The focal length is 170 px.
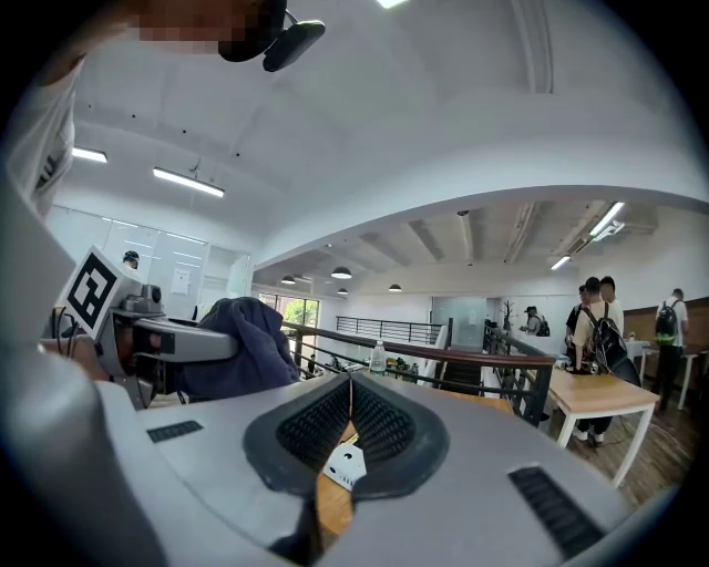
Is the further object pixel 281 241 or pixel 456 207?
pixel 281 241

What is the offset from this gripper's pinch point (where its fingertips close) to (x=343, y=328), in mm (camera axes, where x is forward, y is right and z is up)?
(7303, -497, -1658)

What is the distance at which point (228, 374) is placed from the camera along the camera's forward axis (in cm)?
14.3

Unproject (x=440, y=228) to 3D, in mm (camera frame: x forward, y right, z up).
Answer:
(3945, 2226, 1618)

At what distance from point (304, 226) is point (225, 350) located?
8.305 feet

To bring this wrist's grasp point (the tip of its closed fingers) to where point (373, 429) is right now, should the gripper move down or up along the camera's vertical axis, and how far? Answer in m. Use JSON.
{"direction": "down", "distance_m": 0.026}

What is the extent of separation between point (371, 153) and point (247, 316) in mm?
2423

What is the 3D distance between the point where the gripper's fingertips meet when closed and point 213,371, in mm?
152

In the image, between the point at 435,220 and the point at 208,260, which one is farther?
the point at 435,220

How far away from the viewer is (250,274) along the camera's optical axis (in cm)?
337.4

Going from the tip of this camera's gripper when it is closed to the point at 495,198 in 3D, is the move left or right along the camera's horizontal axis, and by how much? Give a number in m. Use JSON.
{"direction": "right", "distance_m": 1.057}

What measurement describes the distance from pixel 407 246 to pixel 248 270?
14.359 ft

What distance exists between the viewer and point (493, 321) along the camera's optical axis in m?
4.530

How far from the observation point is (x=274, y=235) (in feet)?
10.203

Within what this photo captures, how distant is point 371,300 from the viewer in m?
6.996

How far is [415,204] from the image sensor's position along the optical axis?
4.199ft

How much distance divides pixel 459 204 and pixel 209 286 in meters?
4.261

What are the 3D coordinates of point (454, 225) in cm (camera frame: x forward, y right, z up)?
(369.8, 251.2, 164.7)

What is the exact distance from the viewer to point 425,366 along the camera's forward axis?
3.955 metres

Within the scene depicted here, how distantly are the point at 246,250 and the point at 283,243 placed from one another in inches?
47.87

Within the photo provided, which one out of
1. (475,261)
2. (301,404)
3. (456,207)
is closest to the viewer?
(301,404)

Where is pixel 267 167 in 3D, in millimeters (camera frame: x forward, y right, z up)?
(2376, -1556, 2184)

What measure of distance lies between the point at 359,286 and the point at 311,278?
207.6cm

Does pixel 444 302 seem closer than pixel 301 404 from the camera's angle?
No

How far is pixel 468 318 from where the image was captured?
5.097m

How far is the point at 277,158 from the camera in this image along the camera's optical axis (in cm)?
223.3

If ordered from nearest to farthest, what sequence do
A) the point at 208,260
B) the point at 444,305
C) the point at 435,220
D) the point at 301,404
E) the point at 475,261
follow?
1. the point at 301,404
2. the point at 208,260
3. the point at 435,220
4. the point at 475,261
5. the point at 444,305
